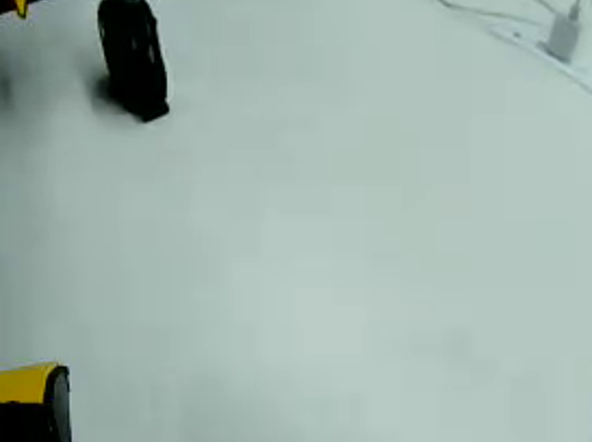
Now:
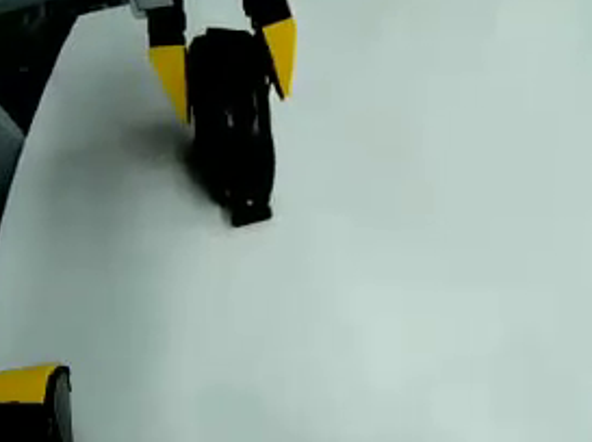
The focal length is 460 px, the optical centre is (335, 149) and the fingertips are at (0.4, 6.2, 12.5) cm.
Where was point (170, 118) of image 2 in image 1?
[81, 87]
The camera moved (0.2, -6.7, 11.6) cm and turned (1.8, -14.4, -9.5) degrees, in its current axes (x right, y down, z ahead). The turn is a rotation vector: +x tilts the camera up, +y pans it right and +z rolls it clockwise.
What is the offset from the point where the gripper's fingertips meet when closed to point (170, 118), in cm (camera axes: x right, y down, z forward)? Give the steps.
In image 1: (81, 87)
Lens distortion: too large to triangulate
Depth ~ 33.4 cm
Right of the camera ~ -12.5 cm
Down from the camera ~ -2.4 cm
Offset = (right, down, depth) - fingertips = (-12.5, -2.4, 33.4) - (0.4, 6.2, 12.5) = (-12.9, -8.6, 20.9) cm
Is that point where the fingertips would close? no
